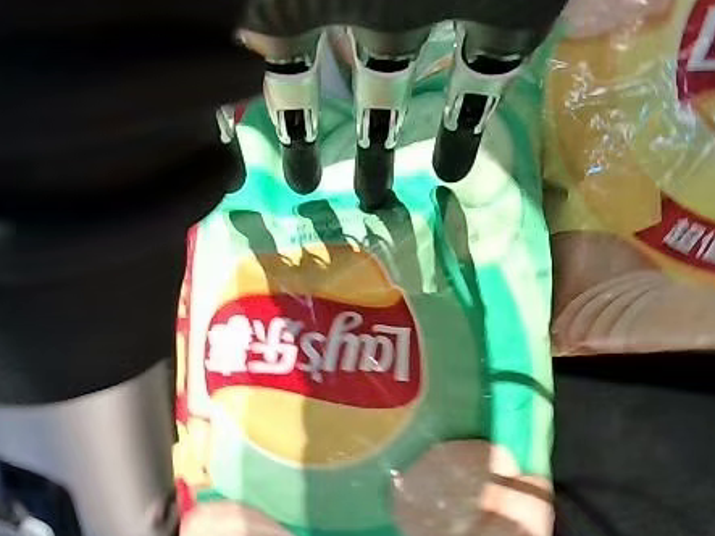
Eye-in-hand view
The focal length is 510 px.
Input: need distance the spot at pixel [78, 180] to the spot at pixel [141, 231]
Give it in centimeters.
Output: Just about 0.8 cm.
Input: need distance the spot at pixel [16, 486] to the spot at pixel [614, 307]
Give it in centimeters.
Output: Just about 19.2 cm.
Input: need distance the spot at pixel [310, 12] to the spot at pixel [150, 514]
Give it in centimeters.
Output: Just about 7.9 cm.
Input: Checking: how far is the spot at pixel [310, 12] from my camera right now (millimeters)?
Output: Around 77 mm.
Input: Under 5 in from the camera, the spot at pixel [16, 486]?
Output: yes
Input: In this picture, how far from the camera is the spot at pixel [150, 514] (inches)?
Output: 2.9 in or so.
